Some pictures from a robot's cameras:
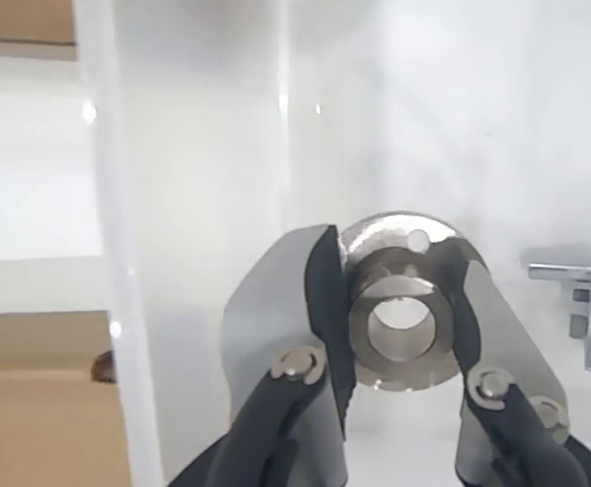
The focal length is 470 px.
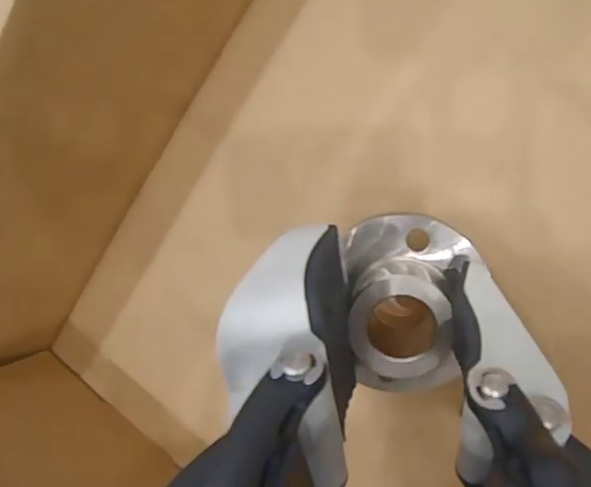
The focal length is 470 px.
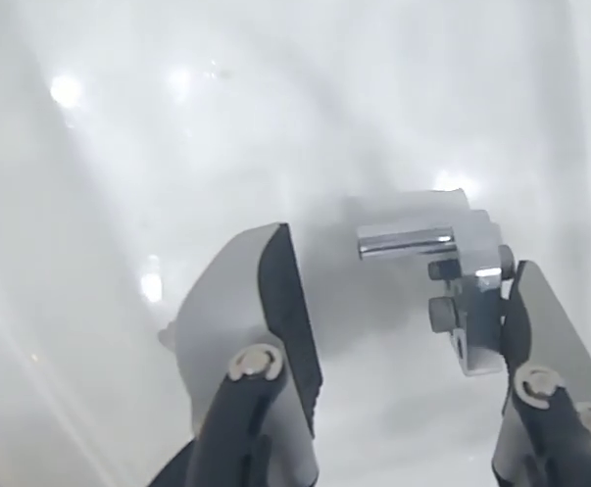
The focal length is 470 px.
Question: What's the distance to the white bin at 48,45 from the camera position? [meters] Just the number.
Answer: 0.118

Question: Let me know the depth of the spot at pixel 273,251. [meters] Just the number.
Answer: 0.112

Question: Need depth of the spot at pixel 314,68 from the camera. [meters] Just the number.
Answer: 0.116

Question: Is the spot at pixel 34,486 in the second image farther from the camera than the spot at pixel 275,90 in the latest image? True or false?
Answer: true

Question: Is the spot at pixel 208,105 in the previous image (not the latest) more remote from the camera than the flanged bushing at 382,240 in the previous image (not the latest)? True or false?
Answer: true

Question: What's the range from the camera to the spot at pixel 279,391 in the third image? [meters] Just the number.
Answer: 0.088

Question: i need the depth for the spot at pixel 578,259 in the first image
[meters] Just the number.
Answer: 0.173

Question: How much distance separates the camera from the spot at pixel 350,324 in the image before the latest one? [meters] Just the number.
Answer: 0.129

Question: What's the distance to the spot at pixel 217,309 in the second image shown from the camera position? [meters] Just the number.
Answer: 0.174

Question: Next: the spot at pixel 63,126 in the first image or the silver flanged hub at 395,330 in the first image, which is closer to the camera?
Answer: silver flanged hub at 395,330 in the first image

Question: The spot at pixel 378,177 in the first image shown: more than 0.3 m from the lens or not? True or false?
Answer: false

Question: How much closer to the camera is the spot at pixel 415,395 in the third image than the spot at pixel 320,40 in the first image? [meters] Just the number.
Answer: 0.043

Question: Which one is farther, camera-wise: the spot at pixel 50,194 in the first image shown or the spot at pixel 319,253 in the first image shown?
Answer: spot at pixel 50,194 in the first image shown

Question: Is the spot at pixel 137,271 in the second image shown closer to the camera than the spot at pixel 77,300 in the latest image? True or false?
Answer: false

